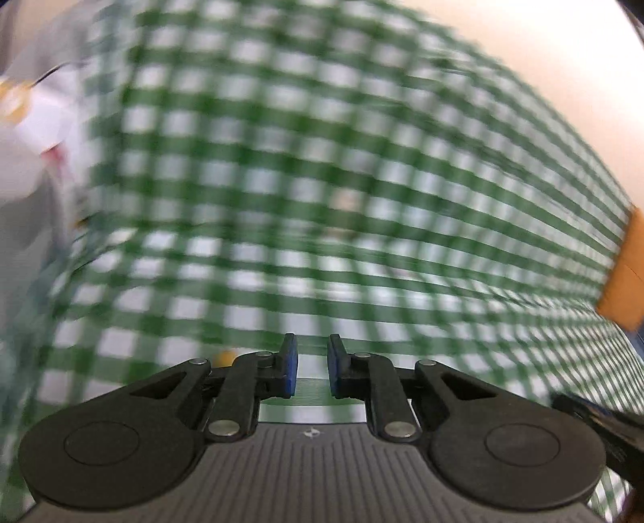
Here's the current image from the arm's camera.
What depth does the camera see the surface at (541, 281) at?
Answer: approximately 57.8 centimetres
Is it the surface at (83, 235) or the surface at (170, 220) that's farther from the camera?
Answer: the surface at (170, 220)
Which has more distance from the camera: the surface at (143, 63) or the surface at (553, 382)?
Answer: the surface at (553, 382)
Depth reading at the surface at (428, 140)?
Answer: approximately 39.8 centimetres
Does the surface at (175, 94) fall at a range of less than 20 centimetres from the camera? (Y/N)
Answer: N
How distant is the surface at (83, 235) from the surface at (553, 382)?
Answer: approximately 73.1 centimetres
